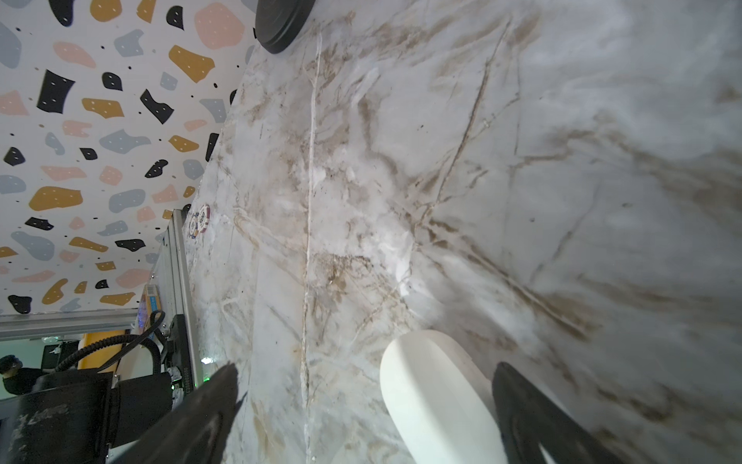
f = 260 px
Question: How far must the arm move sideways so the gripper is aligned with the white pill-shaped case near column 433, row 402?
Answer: 2.6 centimetres to the right

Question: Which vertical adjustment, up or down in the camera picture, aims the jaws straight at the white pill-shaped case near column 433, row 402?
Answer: Down

